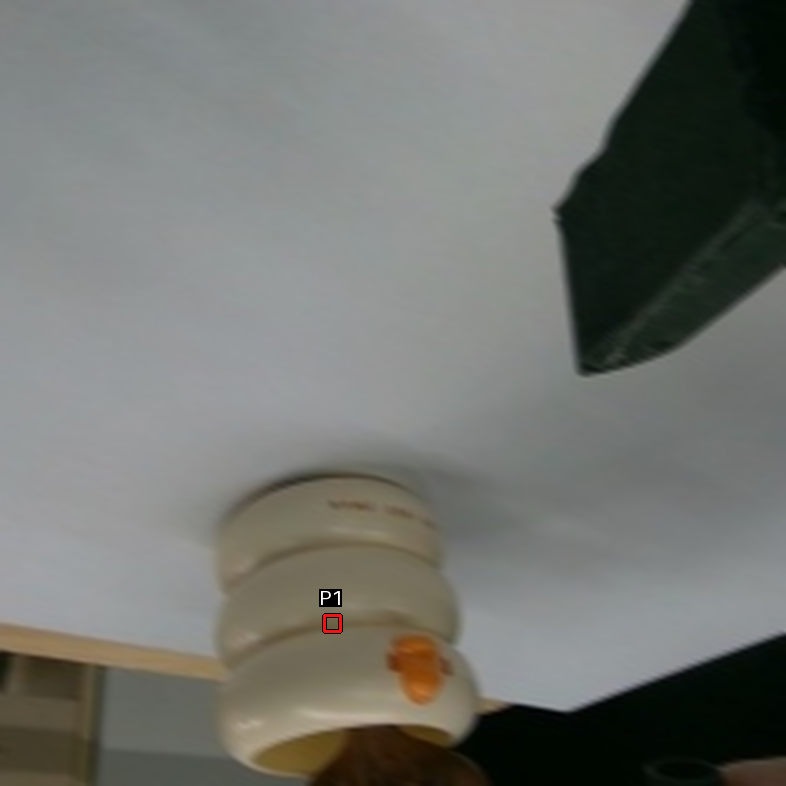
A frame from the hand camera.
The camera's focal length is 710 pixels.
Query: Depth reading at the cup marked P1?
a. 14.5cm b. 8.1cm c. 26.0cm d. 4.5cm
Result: c.
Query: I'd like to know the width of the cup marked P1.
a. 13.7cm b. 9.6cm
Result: b.
